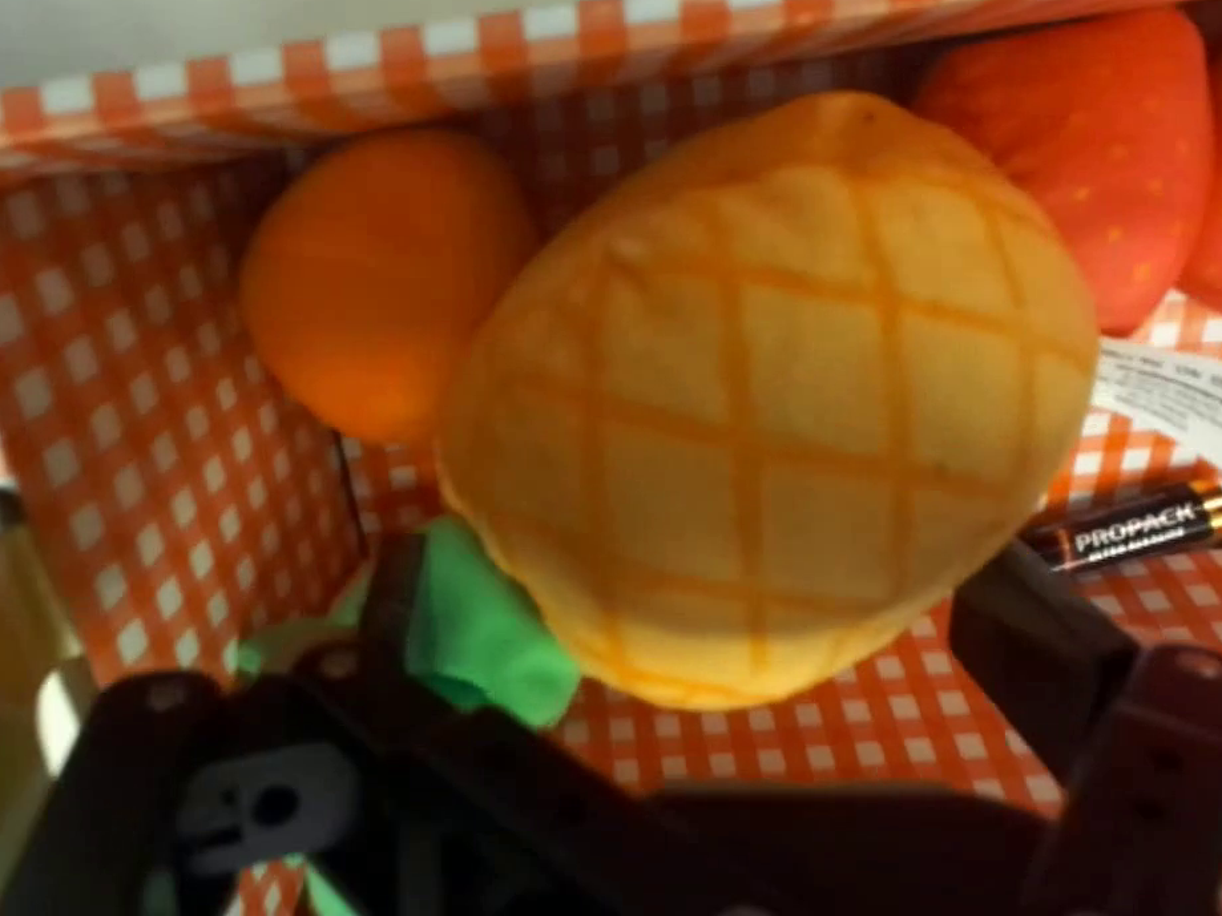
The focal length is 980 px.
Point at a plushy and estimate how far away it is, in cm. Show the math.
Location: (763, 415)
Edge pixels: (532, 596), (1022, 191)
Span in the image = √((1022 - 532)² + (596 - 191)²) = 636 px
Actual span ≈ 8.7 cm
Depth = focal length × actual span / span in the image = 980 × 8.7 / 636 = 13.4 cm
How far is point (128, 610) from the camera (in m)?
0.146
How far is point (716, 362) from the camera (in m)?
0.123
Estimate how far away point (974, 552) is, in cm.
12.7
